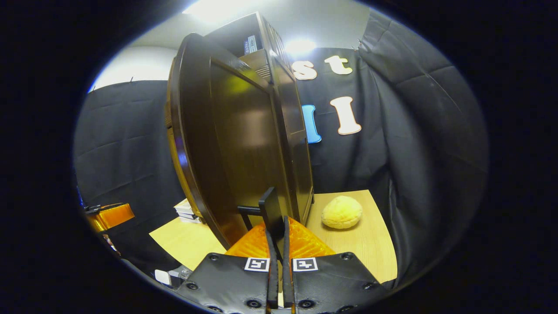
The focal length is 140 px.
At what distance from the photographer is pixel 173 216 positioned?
1089 mm

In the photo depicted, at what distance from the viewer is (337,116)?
87.8cm

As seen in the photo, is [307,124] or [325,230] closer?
[325,230]

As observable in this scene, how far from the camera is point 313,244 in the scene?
0.275 feet

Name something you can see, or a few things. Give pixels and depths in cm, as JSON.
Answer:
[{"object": "table", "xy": [362, 240], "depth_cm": 36.8}]

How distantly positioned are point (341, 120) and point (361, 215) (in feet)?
2.34

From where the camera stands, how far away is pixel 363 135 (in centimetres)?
83.3

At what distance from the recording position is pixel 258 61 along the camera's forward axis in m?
0.29

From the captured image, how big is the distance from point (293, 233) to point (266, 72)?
381 millimetres

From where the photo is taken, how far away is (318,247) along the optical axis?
0.261 feet

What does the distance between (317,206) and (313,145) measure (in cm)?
48.2

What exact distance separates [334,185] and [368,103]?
0.73 meters

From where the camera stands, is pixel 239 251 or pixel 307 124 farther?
pixel 307 124

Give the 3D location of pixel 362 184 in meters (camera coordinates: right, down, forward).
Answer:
(0.607, 0.200, 0.897)

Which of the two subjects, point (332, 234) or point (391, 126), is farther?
point (391, 126)

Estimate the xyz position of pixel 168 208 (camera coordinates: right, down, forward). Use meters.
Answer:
(-1.220, 0.596, 1.069)

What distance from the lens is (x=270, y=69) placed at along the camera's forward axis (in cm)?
28.9

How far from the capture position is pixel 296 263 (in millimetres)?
61
